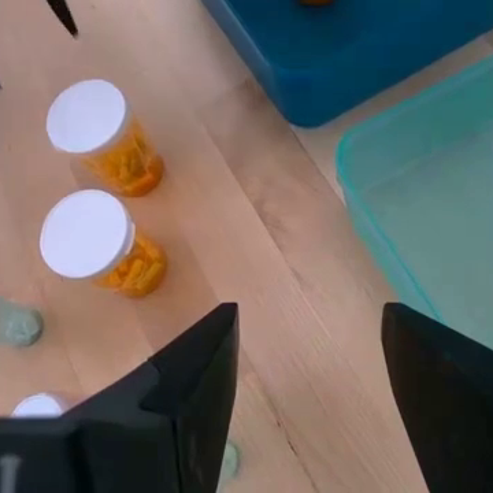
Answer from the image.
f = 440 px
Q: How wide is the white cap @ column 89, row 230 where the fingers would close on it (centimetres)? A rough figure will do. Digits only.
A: 4
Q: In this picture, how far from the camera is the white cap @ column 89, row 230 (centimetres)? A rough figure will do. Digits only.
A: 20
